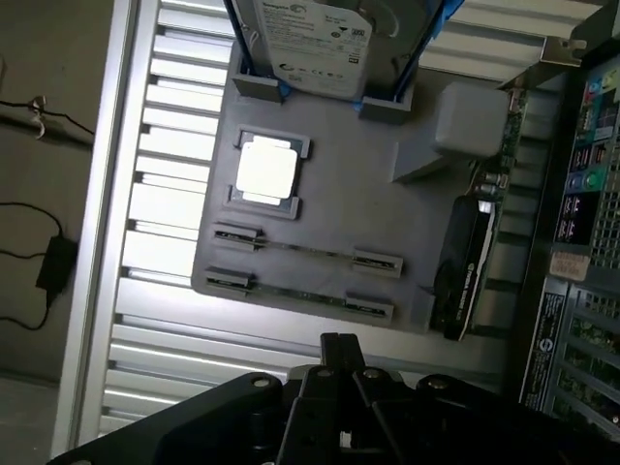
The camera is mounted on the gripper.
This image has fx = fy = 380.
(1) Not the length, the width: how wide is the square silver processor at [267, 164]? No need to be exact.
Solution: 0.04 metres
(2) depth from camera for the hard drive at [336, 48]
No need to be exact.
Solution: 0.22 metres
(3) What's the distance from my viewpoint to the square silver processor at [267, 164]? No need to be exact.
Solution: 0.29 metres
